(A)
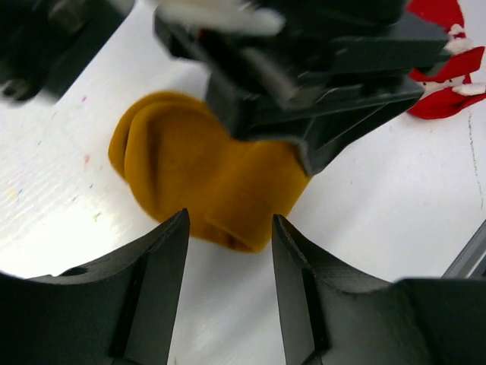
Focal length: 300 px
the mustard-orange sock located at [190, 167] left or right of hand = Left
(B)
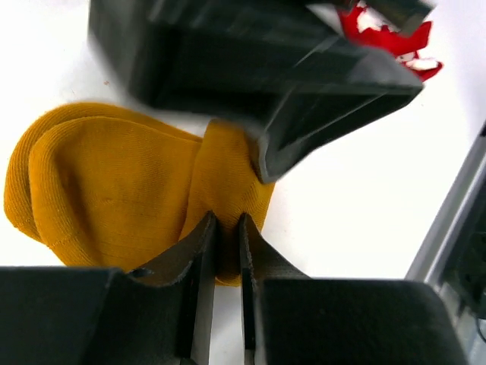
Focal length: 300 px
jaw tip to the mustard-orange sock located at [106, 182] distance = 6.5cm
